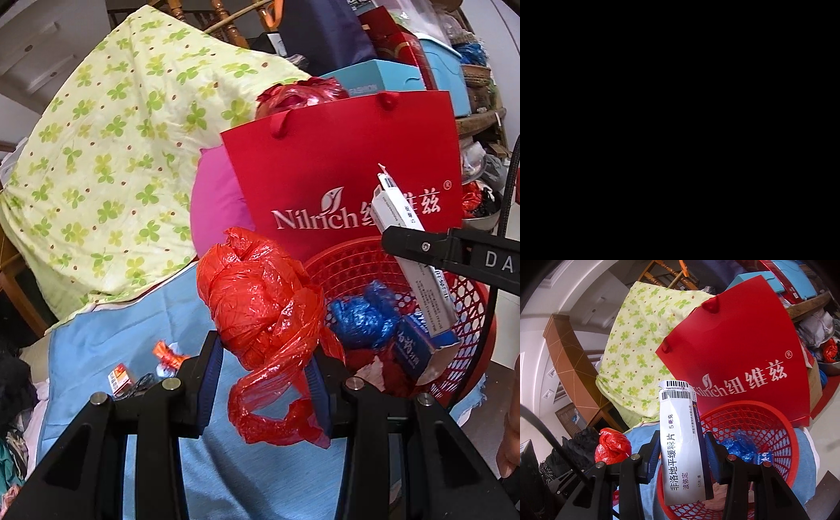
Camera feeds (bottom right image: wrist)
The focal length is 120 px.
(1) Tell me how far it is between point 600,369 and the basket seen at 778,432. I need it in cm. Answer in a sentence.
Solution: Measured in 3D, the distance from point 600,369 to the basket seen at 778,432 is 158.7cm.
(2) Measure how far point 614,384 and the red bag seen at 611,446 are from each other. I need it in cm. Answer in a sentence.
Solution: The straight-line distance between point 614,384 and the red bag seen at 611,446 is 125.8cm.
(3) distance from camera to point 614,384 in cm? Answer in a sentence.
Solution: Judging by eye, point 614,384 is 118.7cm from the camera.
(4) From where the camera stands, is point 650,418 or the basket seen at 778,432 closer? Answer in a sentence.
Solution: Of the basket seen at 778,432 and point 650,418, the one nearer the lens is the basket seen at 778,432.
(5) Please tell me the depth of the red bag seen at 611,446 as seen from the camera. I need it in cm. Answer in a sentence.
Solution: The red bag seen at 611,446 sits 13.7cm from the camera.
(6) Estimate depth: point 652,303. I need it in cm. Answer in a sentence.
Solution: Point 652,303 appears at a camera distance of 75.5cm.
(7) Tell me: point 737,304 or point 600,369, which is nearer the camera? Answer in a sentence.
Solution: Of point 600,369 and point 737,304, the one nearer the lens is point 737,304.
